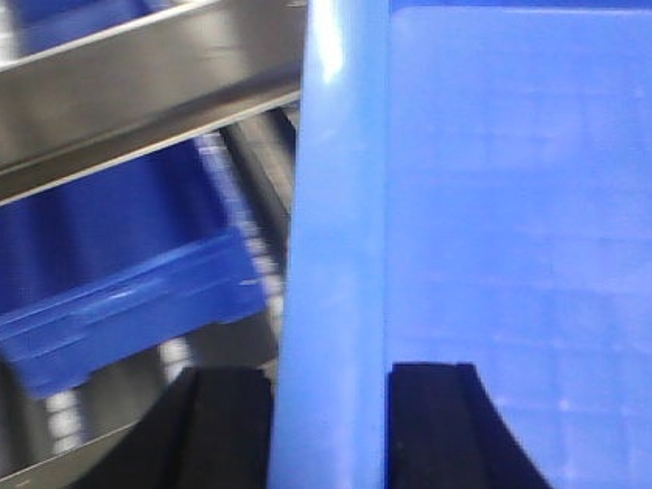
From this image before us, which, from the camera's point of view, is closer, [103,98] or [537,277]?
[537,277]

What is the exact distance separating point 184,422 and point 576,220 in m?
0.222

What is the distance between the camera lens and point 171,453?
9.0 cm

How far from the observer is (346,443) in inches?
4.07

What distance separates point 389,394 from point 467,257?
18.4 cm

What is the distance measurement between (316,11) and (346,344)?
75mm

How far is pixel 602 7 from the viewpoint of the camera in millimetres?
309

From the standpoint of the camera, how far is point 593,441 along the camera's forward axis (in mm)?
260

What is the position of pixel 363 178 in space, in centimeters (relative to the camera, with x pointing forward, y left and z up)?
(13.0, -0.6, 1.1)

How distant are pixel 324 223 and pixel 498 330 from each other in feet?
0.524

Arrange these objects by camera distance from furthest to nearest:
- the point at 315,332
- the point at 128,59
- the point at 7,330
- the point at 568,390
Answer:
the point at 7,330 → the point at 128,59 → the point at 568,390 → the point at 315,332

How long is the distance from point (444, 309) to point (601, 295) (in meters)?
0.055

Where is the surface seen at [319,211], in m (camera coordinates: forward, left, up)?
(0.126, 0.001, 0.006)

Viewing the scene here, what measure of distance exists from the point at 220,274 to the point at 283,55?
1.426 ft

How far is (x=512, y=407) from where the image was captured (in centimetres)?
27.4

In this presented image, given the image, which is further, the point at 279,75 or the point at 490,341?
the point at 279,75

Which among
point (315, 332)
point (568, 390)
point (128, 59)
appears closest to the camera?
point (315, 332)

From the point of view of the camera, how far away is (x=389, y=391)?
0.351 feet

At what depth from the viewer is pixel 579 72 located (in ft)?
1.001

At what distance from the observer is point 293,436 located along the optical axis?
4.07 inches

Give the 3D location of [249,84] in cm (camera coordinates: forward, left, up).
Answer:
(49.7, 5.0, 10.4)

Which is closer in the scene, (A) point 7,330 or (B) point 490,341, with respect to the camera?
(B) point 490,341

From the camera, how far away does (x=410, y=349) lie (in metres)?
0.282
